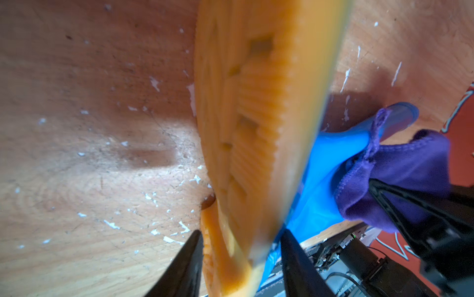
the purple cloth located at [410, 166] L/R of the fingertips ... Right.
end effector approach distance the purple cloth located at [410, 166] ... 8.2 cm.
